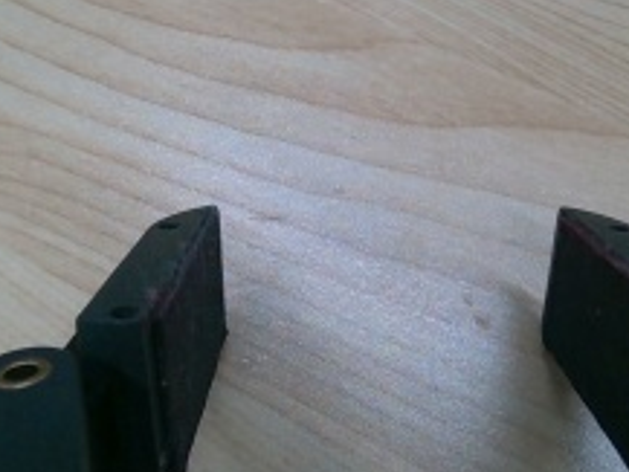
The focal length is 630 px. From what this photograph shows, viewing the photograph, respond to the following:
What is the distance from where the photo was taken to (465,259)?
4.71 inches

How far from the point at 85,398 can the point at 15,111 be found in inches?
3.74

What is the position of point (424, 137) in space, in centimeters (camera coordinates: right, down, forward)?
(2.3, -2.1, 13.3)

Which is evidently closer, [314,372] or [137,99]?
[314,372]

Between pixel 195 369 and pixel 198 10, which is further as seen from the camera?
pixel 198 10

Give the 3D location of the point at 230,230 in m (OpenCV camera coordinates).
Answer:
(-0.016, -0.001, 0.124)

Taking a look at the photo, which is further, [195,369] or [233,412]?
[233,412]

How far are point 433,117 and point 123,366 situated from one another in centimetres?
9.1

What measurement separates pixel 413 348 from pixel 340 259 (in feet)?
0.072

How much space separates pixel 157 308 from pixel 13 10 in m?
0.119

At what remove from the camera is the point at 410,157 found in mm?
131

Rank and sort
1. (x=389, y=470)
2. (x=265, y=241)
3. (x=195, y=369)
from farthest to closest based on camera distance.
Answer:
1. (x=265, y=241)
2. (x=389, y=470)
3. (x=195, y=369)

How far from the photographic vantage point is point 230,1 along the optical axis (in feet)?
0.502

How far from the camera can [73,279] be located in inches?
4.74

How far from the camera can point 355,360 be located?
11.1 centimetres

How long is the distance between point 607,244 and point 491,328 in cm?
3.5

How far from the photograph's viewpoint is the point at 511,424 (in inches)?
4.13

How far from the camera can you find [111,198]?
12.9 centimetres

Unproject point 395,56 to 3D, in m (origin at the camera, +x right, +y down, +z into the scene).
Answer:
(0.019, -0.041, 0.144)

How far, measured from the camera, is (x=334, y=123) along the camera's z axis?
135 millimetres

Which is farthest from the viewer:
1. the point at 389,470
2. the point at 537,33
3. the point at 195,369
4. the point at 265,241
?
the point at 537,33

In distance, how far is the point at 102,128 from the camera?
0.448ft
